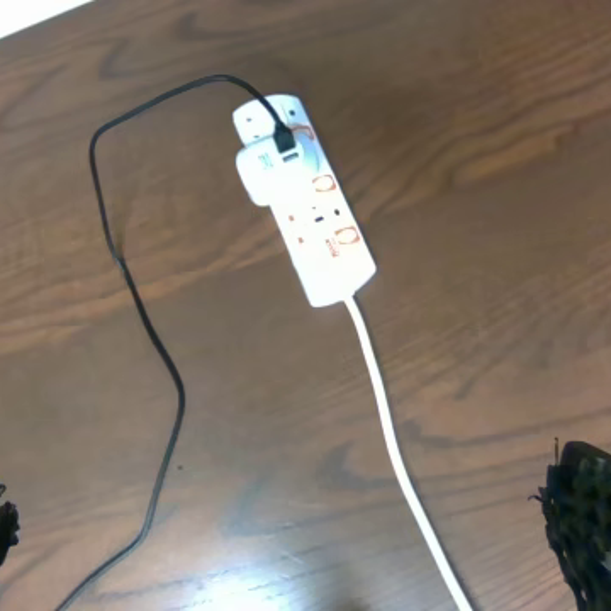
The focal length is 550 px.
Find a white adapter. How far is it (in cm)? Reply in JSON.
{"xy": [289, 179], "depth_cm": 47.3}
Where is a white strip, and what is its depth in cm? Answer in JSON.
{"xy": [350, 302], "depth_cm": 49.0}
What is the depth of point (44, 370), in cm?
52.0
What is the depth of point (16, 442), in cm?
51.0
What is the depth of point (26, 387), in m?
0.519
